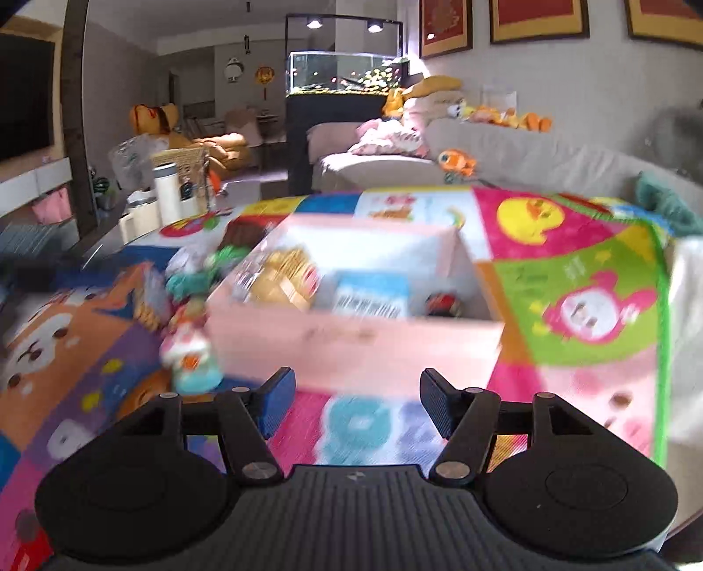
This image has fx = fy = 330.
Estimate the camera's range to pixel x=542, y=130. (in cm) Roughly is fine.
114 centimeters.

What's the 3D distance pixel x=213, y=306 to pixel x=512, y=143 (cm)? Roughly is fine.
139 centimeters.

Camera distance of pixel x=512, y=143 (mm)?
1164 millimeters.

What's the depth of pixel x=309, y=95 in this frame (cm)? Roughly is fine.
207 centimeters.

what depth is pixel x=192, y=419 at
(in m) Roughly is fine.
0.08 meters.

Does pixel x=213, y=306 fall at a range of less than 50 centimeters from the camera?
Yes.

